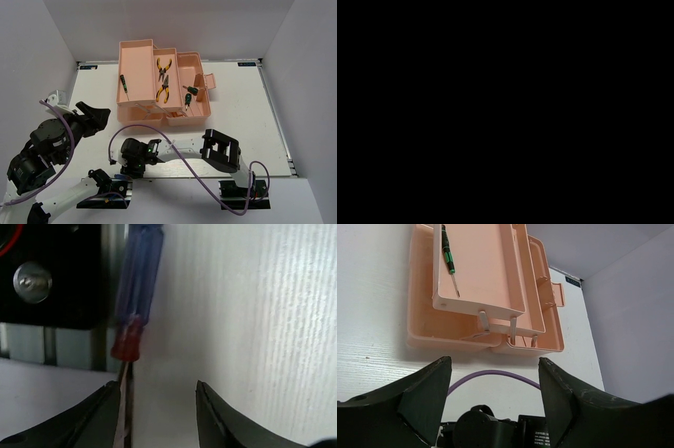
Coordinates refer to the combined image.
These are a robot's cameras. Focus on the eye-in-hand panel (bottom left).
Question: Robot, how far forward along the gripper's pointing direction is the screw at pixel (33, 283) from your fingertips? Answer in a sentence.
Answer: The along-axis distance from the fingertips to the screw at pixel (33, 283) works out to 1.5 inches.

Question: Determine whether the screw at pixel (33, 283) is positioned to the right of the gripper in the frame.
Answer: No.

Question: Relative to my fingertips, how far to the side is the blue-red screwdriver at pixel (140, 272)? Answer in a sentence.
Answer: The side offset from the fingertips to the blue-red screwdriver at pixel (140, 272) works out to 0.3 inches to the left.

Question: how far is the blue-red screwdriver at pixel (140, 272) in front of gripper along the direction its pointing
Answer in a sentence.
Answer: The gripper's remaining advance to be level with the blue-red screwdriver at pixel (140, 272) is 1.4 inches.

